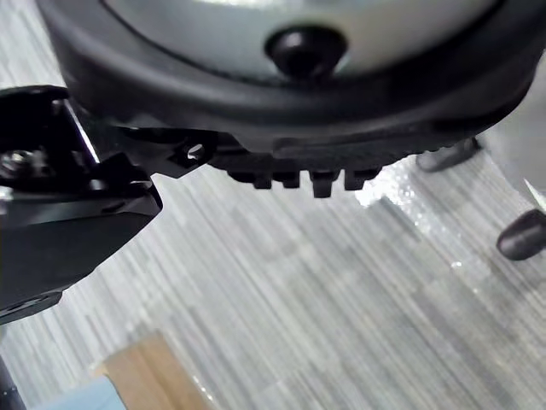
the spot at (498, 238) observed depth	51.6 centimeters.
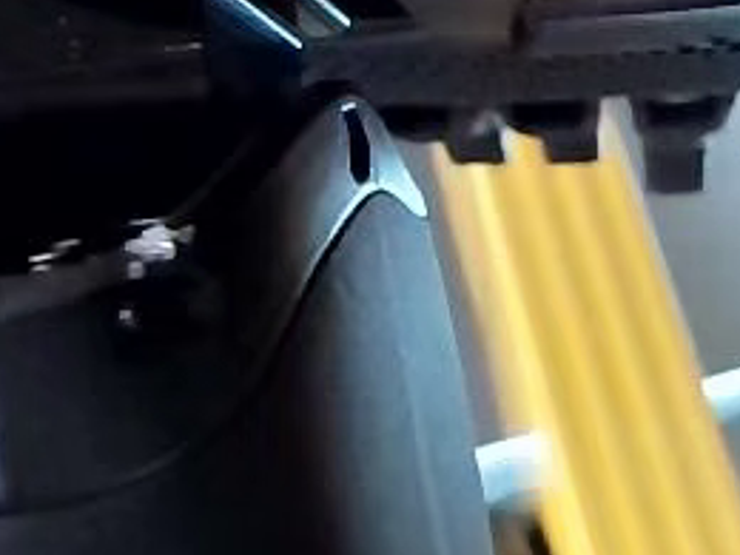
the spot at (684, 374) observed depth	21.3 centimeters.
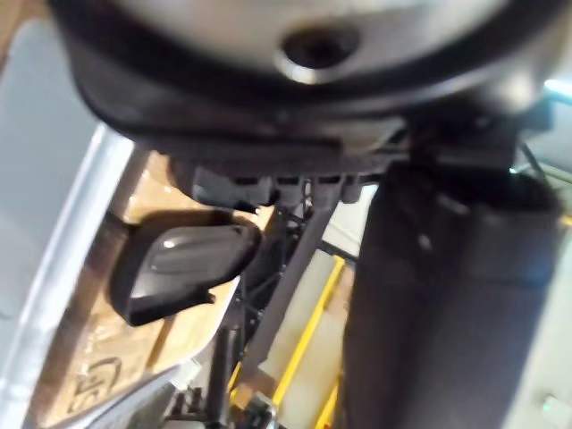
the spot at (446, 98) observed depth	4.8 centimeters.
